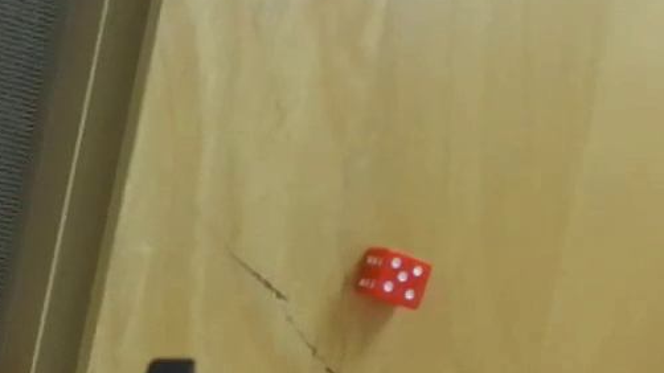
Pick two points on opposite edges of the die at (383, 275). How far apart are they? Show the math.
True size ≈ 2.1 cm
Edges: (359, 267), (425, 289)
Size in pixels = √((425 - 359)² + (289 - 267)²) = 70 px
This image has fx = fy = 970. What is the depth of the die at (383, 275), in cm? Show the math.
Depth = focal length · true size / size in pixels = 970 · 2.1 / 70 = 29.1 cm
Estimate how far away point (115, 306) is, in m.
0.280
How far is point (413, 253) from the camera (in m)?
0.307
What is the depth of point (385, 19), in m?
0.298
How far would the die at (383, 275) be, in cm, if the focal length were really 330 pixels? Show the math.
Depth = focal length · true size / size in pixels = 330 · 2.1 / 70 = 9.9 cm
